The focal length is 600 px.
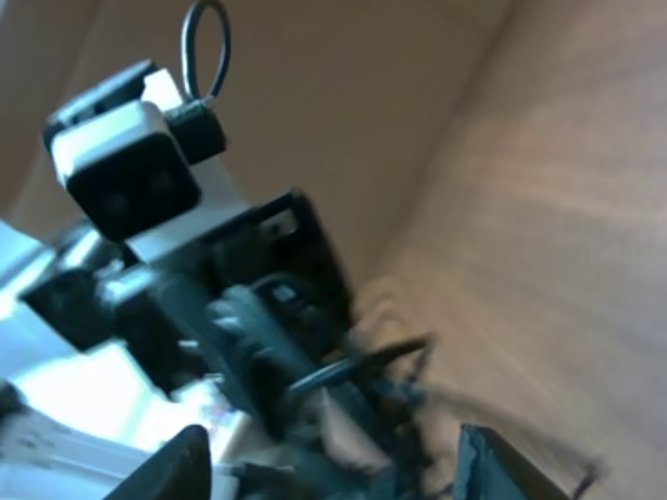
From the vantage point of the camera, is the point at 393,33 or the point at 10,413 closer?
the point at 10,413

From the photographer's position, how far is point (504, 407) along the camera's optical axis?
49.9cm

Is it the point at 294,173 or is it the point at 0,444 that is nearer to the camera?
the point at 0,444

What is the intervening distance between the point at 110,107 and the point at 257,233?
10.3 centimetres

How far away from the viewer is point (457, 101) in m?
1.005

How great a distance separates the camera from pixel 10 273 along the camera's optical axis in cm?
37.8

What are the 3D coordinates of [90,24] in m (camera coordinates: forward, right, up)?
(0.968, -0.399, 0.371)

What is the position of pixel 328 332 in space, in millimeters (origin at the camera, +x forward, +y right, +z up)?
(257, -2, -35)

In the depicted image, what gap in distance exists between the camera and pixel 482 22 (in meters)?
0.981

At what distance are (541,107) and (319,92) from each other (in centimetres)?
41.4

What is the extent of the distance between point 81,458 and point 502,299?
1.318 feet

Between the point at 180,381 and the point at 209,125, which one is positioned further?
the point at 180,381

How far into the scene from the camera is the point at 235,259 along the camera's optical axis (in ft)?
0.779

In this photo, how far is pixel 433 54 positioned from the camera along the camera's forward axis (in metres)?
0.988

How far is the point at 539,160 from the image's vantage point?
63.4 centimetres

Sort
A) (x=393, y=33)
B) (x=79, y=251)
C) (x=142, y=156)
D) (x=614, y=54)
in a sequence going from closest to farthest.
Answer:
1. (x=142, y=156)
2. (x=79, y=251)
3. (x=614, y=54)
4. (x=393, y=33)

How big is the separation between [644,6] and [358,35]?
503 mm

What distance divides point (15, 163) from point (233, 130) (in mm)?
376

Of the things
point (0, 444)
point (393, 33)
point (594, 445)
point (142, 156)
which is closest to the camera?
point (142, 156)

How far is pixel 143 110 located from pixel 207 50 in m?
0.815

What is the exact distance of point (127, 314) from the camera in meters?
0.244

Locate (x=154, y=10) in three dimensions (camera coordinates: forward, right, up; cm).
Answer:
(96.3, -29.2, 39.3)

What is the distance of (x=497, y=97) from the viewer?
2.753ft
